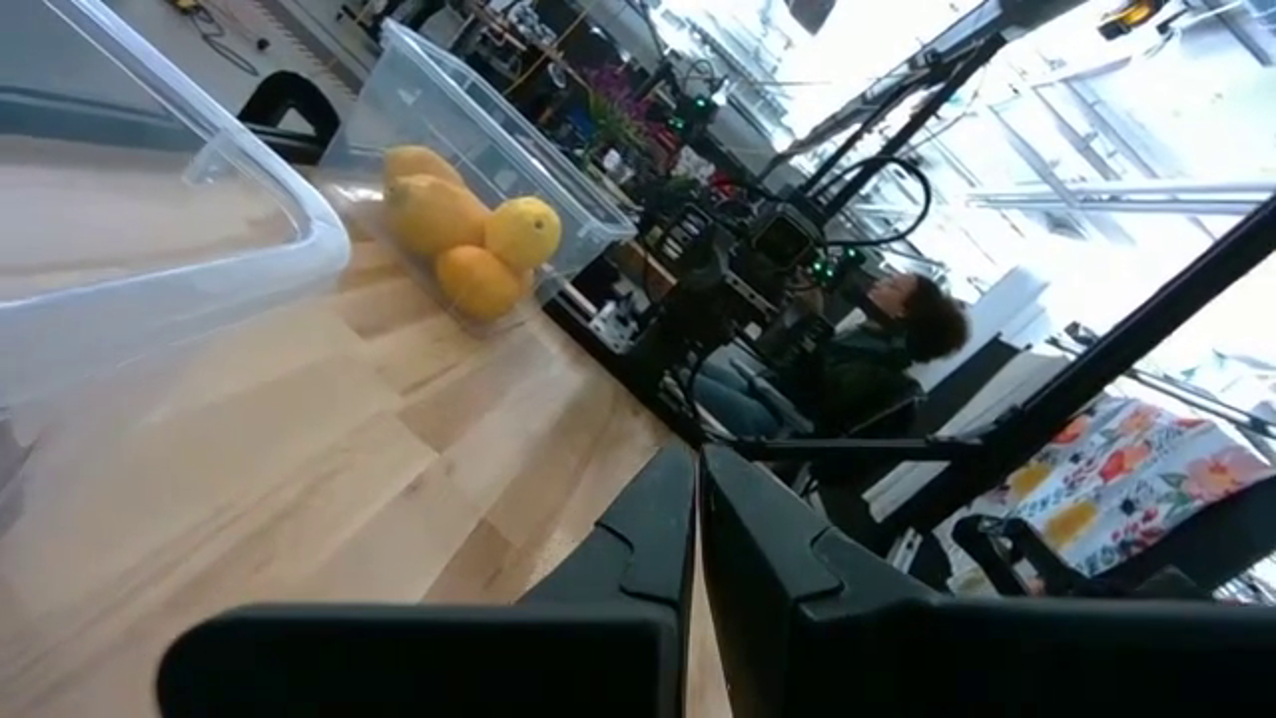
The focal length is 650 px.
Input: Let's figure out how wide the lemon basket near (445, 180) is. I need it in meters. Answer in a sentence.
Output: The lemon basket near (445, 180) is roughly 0.222m across.
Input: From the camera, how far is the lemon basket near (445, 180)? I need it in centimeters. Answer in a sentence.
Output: Measured from the camera, the lemon basket near (445, 180) is 52.9cm away.
